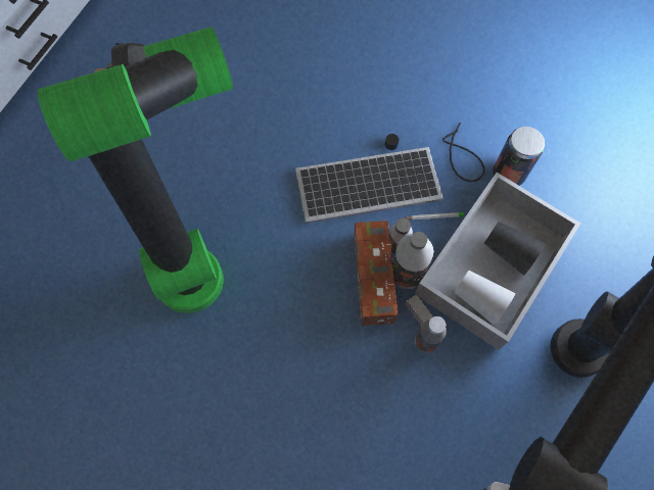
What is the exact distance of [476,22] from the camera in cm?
153.0

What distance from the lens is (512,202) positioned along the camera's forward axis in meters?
1.332

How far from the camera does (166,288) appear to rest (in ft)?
3.763

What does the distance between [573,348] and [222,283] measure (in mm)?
699

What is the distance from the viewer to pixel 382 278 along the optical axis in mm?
1217

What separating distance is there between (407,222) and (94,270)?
641 millimetres

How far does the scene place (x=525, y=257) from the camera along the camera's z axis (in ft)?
4.025

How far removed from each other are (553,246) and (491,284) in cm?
20.2

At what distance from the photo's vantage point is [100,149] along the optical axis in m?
0.859

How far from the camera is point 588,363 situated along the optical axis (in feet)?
3.889

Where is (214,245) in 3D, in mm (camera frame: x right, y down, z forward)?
(-234, 1, 1317)

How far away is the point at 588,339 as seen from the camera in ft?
3.626

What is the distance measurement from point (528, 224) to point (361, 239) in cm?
37.7

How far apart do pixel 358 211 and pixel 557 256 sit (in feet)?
1.366

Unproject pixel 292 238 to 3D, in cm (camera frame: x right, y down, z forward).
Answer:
(-7.1, -1.4, 132.2)

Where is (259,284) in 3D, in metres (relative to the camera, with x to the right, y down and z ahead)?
(-0.138, 0.080, 1.285)

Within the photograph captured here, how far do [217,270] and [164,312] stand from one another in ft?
0.446

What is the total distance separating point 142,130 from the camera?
85.1 cm
